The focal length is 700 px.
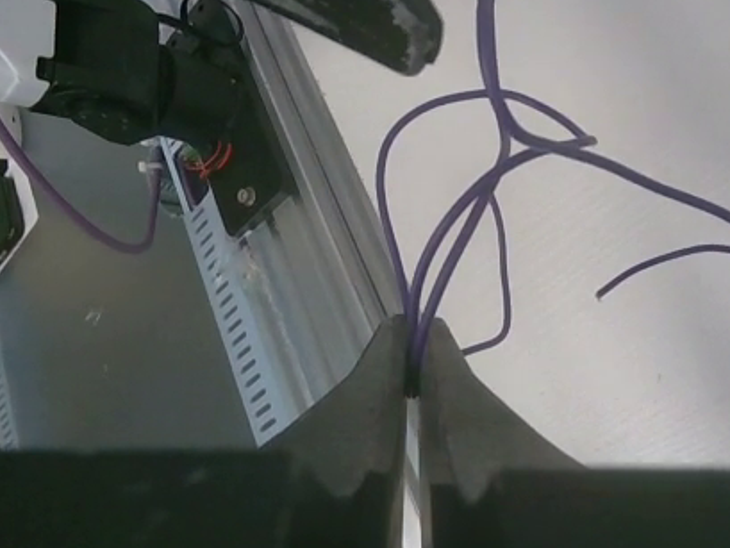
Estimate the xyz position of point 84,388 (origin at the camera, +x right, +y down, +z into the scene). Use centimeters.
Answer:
(-25.4, 10.4, 65.2)

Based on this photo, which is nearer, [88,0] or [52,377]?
[88,0]

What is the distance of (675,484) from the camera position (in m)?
0.03

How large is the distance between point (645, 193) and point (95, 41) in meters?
0.33

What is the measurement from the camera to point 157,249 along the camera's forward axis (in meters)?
0.59

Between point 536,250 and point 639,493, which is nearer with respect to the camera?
point 639,493

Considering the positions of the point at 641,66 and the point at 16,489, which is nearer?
the point at 16,489

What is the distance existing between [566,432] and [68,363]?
1.652 ft

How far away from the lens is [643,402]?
321mm

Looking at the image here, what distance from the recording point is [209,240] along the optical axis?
549mm

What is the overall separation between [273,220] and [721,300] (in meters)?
0.30

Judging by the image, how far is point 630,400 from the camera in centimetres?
32.5

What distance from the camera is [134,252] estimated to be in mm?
617

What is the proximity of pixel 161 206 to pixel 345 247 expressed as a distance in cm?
21.5

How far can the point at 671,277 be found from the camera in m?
0.32

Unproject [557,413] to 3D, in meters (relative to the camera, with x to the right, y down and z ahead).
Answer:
(0.098, 0.071, 0.349)

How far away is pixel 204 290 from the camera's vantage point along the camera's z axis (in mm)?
547
